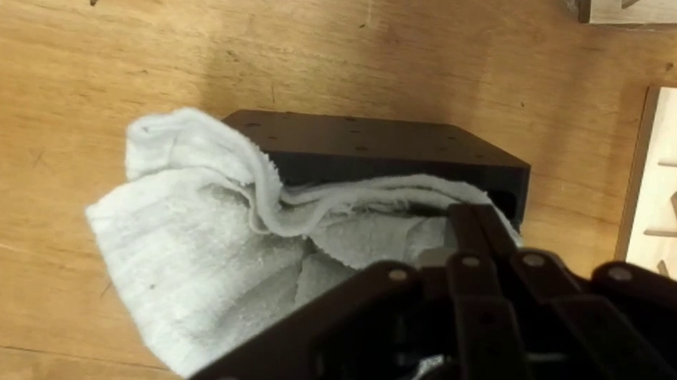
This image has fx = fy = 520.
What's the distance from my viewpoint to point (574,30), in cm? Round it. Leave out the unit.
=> 32
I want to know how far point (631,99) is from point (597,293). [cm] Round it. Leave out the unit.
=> 27
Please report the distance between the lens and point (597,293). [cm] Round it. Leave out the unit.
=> 11
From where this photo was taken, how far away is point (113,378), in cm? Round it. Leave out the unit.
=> 36
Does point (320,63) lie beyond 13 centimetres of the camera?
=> yes
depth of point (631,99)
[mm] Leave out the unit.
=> 328
